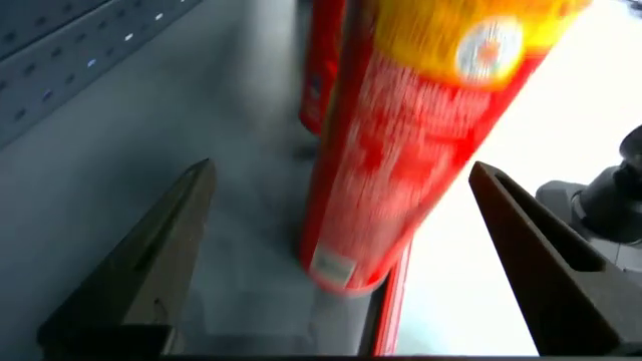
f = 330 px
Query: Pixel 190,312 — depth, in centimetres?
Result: Around 19.4 centimetres.
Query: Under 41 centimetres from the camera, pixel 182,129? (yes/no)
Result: Yes.
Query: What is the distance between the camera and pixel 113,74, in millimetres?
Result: Around 323 millimetres.
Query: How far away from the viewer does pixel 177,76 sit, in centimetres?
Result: Around 33.4 centimetres.
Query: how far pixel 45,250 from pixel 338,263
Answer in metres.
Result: Around 0.185 metres.
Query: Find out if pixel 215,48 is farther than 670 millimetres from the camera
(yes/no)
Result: No.
